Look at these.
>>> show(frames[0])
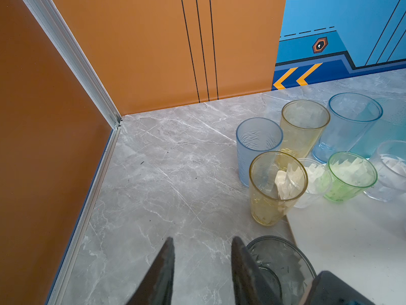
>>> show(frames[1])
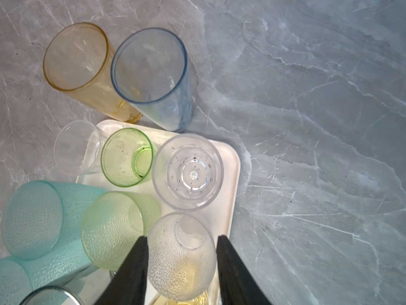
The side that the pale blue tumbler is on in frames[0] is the right.
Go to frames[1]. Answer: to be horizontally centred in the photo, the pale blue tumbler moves right.
